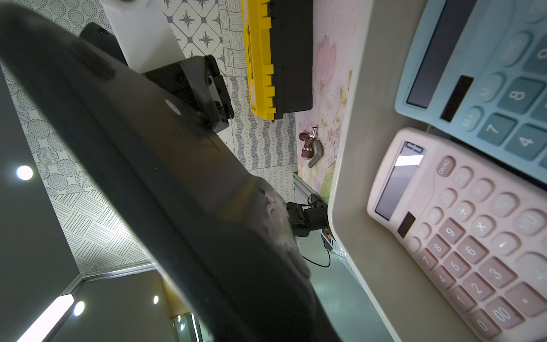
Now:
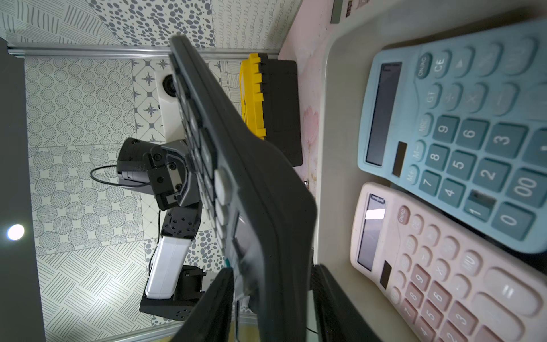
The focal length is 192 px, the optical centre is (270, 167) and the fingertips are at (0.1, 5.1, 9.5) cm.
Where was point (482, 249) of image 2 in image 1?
out of view
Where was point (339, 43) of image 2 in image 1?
out of view
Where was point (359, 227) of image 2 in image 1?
[383, 177]
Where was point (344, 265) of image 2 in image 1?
[359, 214]
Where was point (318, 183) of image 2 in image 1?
[344, 129]
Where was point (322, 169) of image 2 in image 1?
[351, 112]
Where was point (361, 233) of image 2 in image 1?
[385, 183]
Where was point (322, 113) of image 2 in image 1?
[361, 46]
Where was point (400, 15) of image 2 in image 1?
out of view
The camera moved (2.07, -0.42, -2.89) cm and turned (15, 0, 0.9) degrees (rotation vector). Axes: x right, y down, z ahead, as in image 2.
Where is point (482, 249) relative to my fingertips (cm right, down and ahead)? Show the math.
In image 1: out of view, so can't triangulate
Estimated depth ≈ 13.2 cm
Right of the camera ≈ 14.6 cm
Down from the camera ≈ 5.3 cm
From the fingertips = (right, down, depth) - fingertips = (14.6, 5.3, 13.2) - (0.1, 5.1, 9.5) = (14.5, 0.2, 3.7) cm
If I closed now, would that point be between the fingertips? no
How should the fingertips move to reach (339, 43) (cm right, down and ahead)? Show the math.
In image 1: out of view, so can't triangulate
Estimated depth ≈ 18.1 cm
Right of the camera ≈ 6.5 cm
Down from the camera ≈ -10.9 cm
From the fingertips = (right, down, depth) - fingertips = (6.5, -10.9, 18.1) - (0.1, 5.1, 9.5) = (6.4, -16.0, 8.6) cm
If I closed now, would that point be between the fingertips? no
